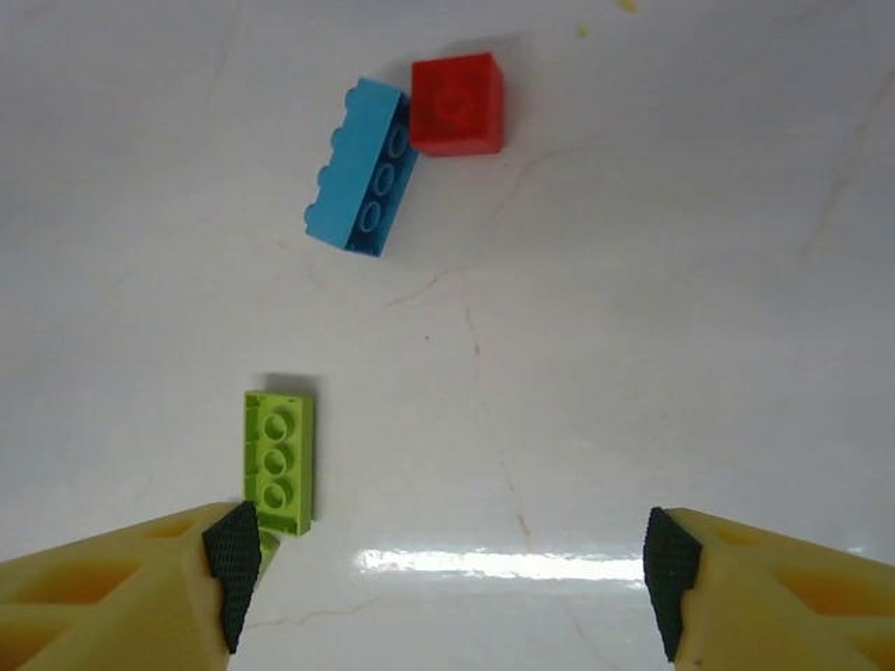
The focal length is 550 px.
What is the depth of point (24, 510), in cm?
32.5
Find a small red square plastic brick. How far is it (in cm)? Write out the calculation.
Pixel: (457, 91)
Endpoints: (456, 58), (456, 155)
Size in the image = 155 - 58 = 97 px
Physical size ≈ 3.5 cm
Depth = focal length * physical size / size in the image = 550 * 3.5 / 97 = 19.8 cm
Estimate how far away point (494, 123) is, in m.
0.206
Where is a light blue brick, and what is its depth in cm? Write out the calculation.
Pixel: (361, 182)
Endpoints: (339, 248), (394, 88)
Size in the image = sqrt((394 - 339)^2 + (248 - 88)^2) = 169 px
Physical size ≈ 6.3 cm
Depth = focal length * physical size / size in the image = 550 * 6.3 / 169 = 20.5 cm
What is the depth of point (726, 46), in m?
0.193
